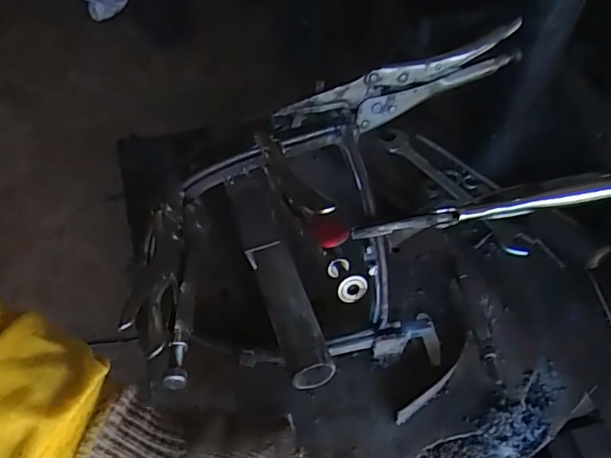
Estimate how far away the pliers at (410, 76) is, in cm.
42.4
